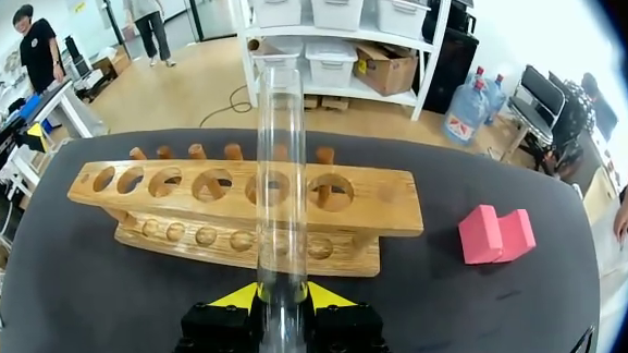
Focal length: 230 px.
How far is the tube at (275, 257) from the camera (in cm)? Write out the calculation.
Actual span ≈ 1.9 cm
Edges: (258, 257), (305, 257)
Span in pixels = 305 - 258 = 47 px
Depth = focal length * actual span / span in pixels = 230 * 1.9 / 47 = 9.3 cm
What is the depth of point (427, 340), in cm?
13.1
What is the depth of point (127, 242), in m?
0.179
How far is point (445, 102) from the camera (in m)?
1.325
